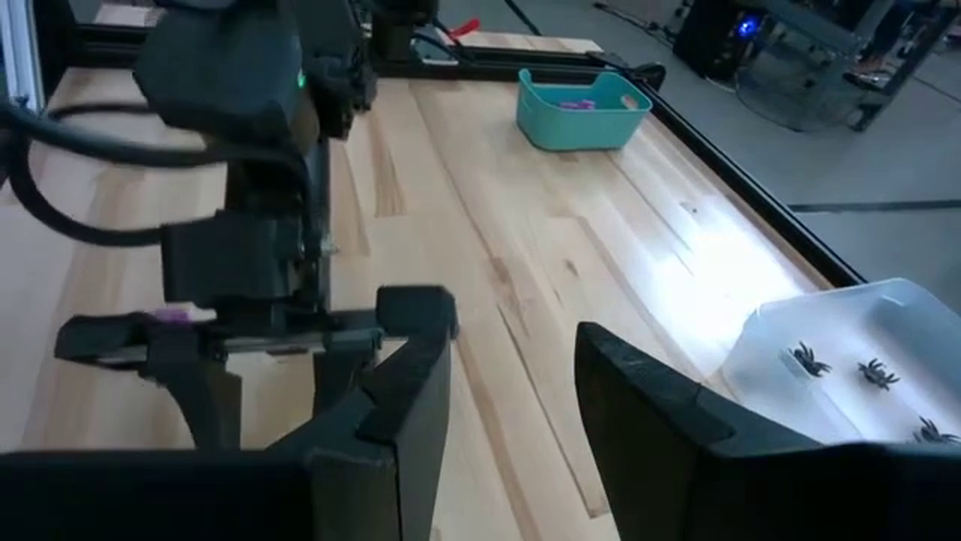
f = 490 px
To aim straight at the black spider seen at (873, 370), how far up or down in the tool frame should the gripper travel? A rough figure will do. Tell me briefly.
The black spider seen at (873, 370) is 165 mm down.
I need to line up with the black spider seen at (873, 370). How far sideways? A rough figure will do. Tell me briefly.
Around 319 mm to the right.
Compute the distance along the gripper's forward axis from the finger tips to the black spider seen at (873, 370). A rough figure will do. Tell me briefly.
Estimated 250 mm.
